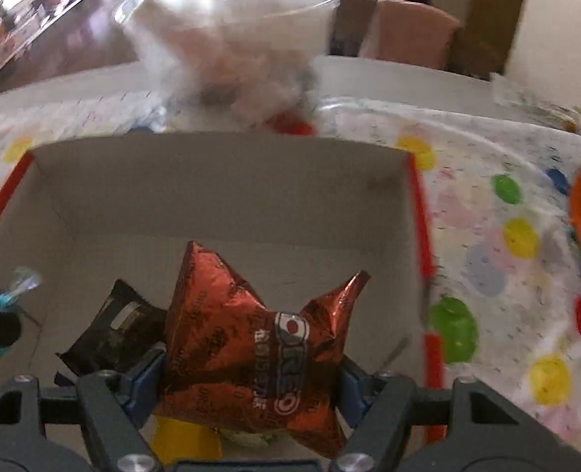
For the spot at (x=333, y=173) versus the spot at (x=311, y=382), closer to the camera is the spot at (x=311, y=382).
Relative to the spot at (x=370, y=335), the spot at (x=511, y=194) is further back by 9 cm.
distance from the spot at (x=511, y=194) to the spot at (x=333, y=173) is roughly 24 cm
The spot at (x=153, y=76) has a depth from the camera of 40 cm.
